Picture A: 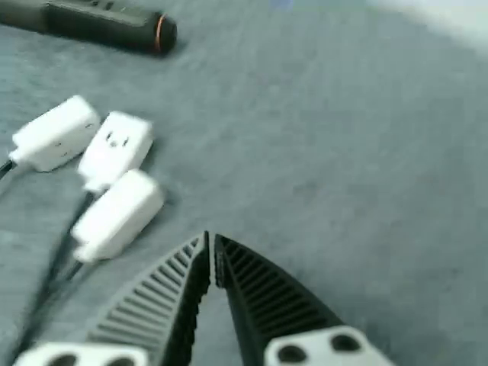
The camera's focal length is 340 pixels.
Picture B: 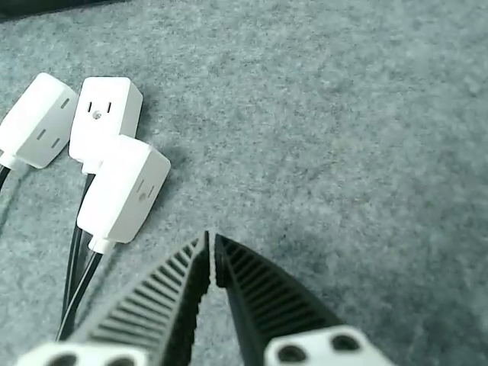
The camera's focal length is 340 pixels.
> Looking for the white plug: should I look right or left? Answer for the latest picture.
left
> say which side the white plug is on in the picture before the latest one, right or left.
left
